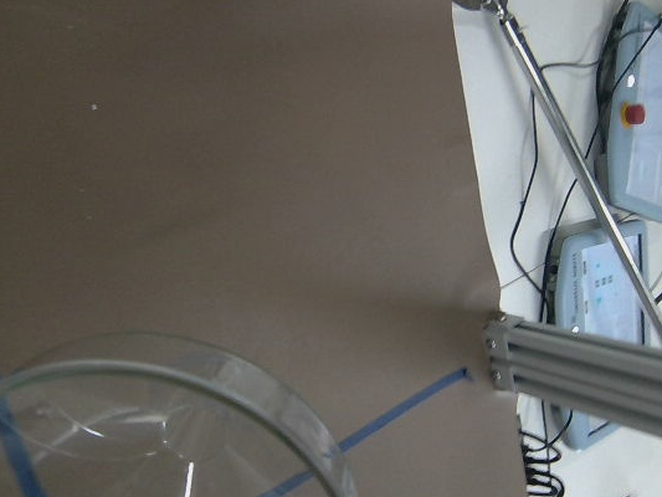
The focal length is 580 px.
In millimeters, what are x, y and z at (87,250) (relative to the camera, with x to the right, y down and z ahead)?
(-127, 1, 298)

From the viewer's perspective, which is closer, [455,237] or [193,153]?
[193,153]

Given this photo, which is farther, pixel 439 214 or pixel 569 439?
pixel 569 439

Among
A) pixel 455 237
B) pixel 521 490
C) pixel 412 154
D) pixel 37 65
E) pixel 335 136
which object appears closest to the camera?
pixel 37 65

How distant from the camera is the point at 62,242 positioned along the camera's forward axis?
0.290 metres

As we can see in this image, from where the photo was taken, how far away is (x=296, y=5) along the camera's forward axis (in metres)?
0.362

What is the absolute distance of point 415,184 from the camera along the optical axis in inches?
17.71

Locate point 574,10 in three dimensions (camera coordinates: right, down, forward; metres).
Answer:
(0.328, -0.321, 0.778)

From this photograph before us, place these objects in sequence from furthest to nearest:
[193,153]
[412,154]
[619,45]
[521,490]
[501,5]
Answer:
[619,45] > [521,490] > [501,5] > [412,154] > [193,153]

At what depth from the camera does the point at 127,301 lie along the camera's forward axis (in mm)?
315

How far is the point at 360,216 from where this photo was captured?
418 mm

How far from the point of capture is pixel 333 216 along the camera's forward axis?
40.2cm

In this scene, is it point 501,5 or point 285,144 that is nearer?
point 285,144

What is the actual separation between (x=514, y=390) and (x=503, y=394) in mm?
59

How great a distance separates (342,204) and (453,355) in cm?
18.7

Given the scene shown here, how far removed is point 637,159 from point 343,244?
0.645 meters

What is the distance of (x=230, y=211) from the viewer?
1.146ft

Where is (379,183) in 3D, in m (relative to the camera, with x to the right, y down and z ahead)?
(0.036, -0.048, 0.426)

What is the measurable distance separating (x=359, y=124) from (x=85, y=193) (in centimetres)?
19.5

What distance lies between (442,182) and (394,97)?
0.086 metres

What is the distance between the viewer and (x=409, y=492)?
483mm

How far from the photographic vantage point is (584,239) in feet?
2.540

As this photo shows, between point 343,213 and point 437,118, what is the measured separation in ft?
0.394
